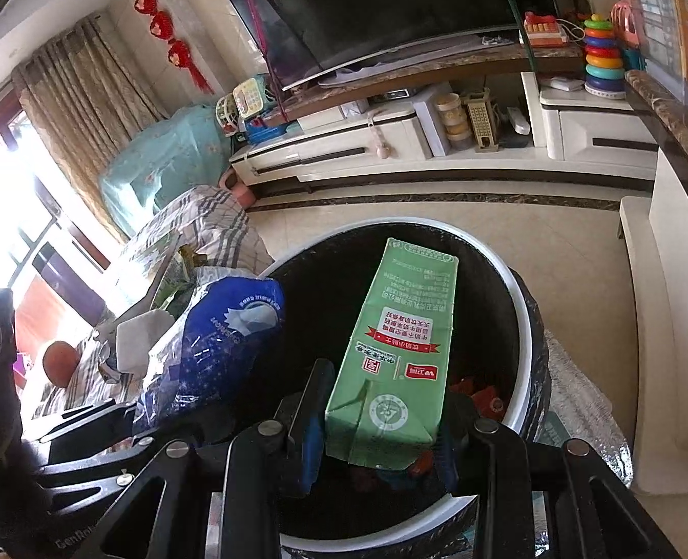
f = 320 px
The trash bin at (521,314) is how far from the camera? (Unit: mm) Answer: Around 117 mm
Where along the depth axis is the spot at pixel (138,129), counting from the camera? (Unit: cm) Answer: Around 195.6 cm
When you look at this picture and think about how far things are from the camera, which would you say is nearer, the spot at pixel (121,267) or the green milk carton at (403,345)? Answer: The green milk carton at (403,345)
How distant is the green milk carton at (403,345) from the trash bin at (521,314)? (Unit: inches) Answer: Around 2.3 in
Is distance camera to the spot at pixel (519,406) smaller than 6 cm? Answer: No
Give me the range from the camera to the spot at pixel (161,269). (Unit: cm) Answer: Around 38.8 cm
